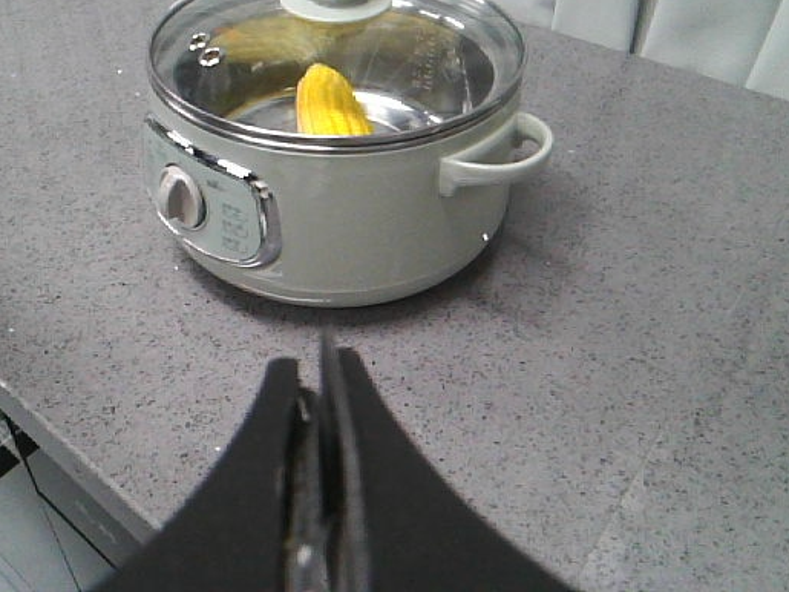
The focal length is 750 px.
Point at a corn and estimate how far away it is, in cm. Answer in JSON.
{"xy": [328, 109], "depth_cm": 50.6}
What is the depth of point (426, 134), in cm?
39.7
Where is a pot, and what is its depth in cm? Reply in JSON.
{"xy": [311, 220], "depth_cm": 41.5}
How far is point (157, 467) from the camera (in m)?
0.398
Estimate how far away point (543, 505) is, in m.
0.378
